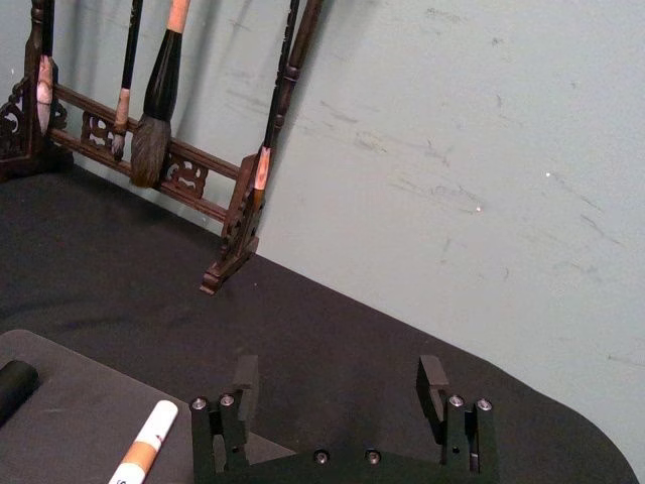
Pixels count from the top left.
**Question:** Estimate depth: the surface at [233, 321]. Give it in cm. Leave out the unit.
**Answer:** 34.5

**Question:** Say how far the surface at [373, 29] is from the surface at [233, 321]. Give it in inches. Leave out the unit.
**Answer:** 11.0

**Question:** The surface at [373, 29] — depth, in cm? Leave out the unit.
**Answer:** 33.9

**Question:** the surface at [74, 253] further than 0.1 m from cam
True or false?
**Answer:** true

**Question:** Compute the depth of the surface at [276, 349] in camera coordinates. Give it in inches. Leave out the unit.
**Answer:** 13.1

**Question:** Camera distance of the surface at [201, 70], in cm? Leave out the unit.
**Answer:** 39.9

